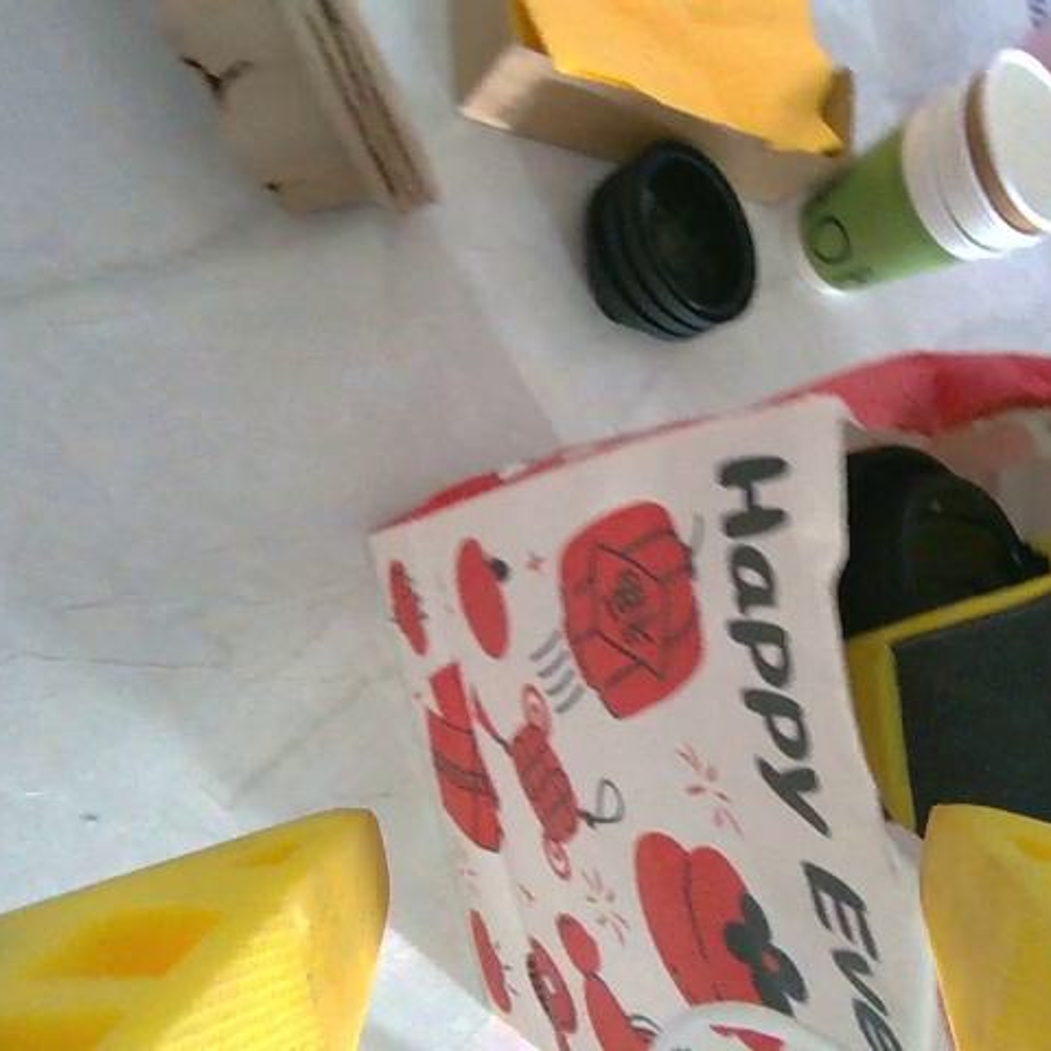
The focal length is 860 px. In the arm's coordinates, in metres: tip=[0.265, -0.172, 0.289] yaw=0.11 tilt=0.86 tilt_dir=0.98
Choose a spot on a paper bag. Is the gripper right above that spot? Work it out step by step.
Paper bag: pixel (616, 607)
Where the gripper would land: (198, 728)
Error right in the picture ≈ 0.051 m
Error up in the picture ≈ 0.034 m
Picture right, in the arm's axes = (cos(yaw), sin(yaw)) = (cos(0.11), sin(0.11)) = (0.994, 0.110)
Picture up, in the arm's axes = (-sin(yaw), cos(yaw)) = (-0.110, 0.994)
Move = error right × picture right + error up × picture up = 0.051 × (0.994, 0.110) + 0.034 × (-0.110, 0.994) = (0.047, 0.039) m
Goal = tip + move = (0.265, -0.172) + (0.047, 0.039) = (0.312, -0.133) m
Length of the move = √(0.047² + 0.039²) = 0.061 m
Lined up (within 0.02 m)? 0.061 ≥ 0.02, so no
